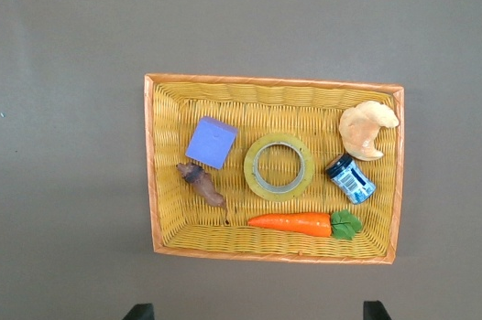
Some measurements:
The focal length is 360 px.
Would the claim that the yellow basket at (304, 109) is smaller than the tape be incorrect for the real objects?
Yes.
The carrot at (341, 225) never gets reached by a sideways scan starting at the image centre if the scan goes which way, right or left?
Left.
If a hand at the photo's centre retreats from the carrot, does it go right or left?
Left.
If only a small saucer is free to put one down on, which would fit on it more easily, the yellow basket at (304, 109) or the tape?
The tape.
